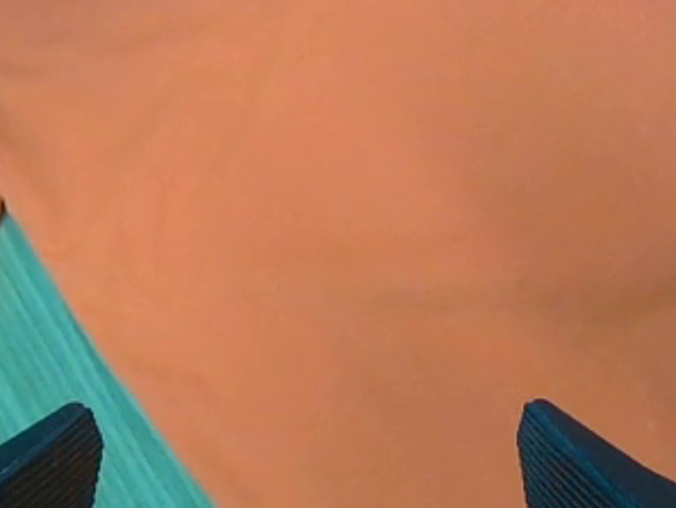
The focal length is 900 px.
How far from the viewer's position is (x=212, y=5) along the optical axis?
0.35 meters

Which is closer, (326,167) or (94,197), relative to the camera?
(326,167)

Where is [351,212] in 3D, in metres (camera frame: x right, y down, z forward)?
(0.005, -0.014, 0.312)

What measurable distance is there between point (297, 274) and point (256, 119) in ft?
0.20

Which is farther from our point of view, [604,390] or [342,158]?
[342,158]

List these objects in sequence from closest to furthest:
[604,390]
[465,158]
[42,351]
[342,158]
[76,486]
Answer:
[76,486], [604,390], [465,158], [342,158], [42,351]

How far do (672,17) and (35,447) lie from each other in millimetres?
222

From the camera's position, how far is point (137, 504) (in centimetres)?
34.9

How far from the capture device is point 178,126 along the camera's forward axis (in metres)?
0.35

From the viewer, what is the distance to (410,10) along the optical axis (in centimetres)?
30.9

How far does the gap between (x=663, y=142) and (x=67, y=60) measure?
0.25m

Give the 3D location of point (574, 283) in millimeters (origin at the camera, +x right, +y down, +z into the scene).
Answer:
(72, 9, 272)

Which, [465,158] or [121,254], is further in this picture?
[121,254]

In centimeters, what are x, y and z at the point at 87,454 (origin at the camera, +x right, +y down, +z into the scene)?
(-4.0, 3.2, 14.3)

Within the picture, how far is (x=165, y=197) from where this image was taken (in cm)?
35.3

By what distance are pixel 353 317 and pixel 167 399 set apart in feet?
0.29

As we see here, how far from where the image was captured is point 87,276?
37.0 cm

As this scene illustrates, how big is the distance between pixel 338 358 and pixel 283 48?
115 millimetres

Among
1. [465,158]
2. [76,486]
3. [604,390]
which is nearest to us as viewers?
[76,486]

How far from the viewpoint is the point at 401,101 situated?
0.31 meters

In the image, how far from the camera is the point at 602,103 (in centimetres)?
27.4

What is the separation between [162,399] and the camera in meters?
0.35

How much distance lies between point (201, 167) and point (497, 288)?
0.419 ft
